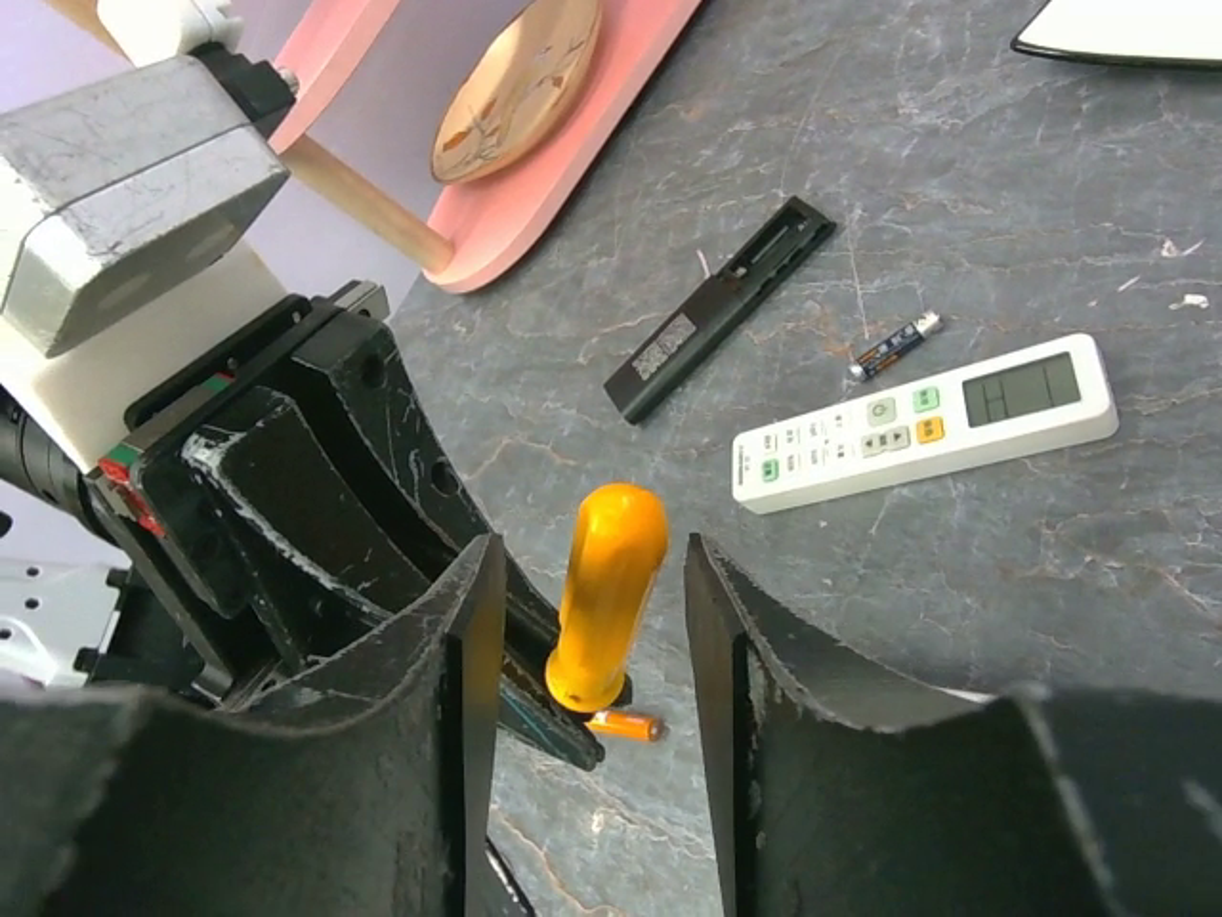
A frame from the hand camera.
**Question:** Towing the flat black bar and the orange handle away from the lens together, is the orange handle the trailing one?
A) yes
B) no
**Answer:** A)

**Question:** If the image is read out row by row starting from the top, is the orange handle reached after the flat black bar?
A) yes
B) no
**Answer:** A)

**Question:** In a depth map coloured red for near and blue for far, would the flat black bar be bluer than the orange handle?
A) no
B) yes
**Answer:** B)

